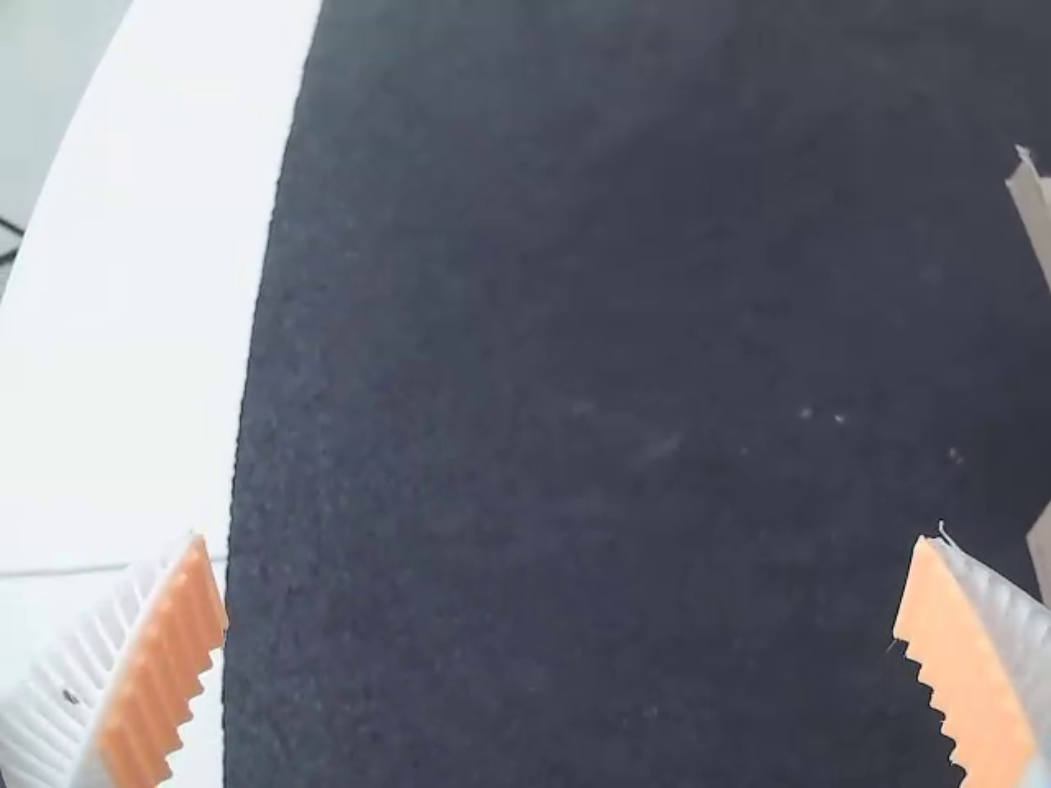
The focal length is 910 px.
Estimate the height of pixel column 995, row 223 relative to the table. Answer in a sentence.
Its height is 0.0 inches.
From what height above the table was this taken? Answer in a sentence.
It's 14.8 inches up.
